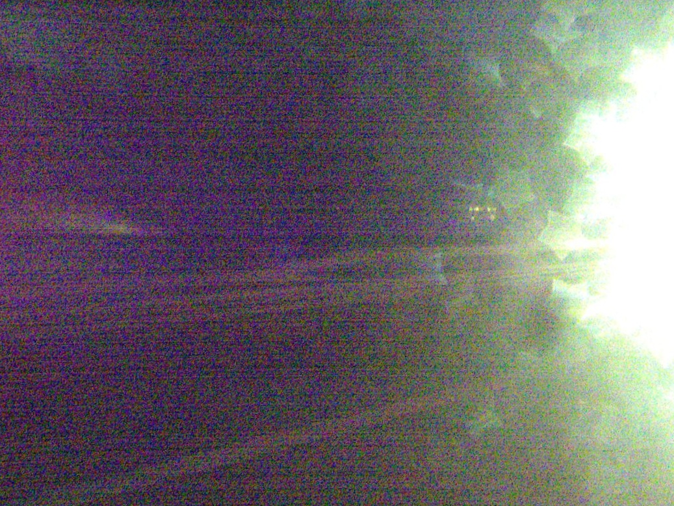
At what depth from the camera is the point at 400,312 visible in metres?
9.50

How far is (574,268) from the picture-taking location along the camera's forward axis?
496 inches

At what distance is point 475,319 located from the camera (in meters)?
9.80

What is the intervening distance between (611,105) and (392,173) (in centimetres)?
2645

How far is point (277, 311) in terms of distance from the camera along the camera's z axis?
28.2ft

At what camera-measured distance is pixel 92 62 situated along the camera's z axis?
11.9 meters

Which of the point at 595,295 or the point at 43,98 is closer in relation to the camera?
the point at 43,98

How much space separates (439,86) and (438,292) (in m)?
14.8

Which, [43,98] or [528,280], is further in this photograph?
[528,280]

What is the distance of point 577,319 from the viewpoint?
390 inches

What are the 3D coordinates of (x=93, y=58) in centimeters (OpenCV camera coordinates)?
(-394, -306, 1049)

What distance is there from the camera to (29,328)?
6.38 m

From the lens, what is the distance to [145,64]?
11317 millimetres

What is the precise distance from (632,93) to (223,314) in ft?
138

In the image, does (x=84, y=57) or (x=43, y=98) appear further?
(x=84, y=57)

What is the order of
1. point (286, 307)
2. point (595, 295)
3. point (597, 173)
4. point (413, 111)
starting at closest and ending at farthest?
point (286, 307)
point (595, 295)
point (413, 111)
point (597, 173)

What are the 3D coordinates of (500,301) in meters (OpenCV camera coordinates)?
(2.72, 0.77, 10.63)

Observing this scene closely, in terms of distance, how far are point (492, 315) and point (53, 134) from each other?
8049mm

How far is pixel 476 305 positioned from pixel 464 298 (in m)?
0.30

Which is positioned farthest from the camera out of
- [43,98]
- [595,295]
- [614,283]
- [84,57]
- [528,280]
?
[614,283]

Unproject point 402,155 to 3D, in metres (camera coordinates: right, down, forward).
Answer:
(2.57, -3.57, 24.46)

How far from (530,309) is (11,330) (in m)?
7.71

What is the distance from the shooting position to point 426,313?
9.51m
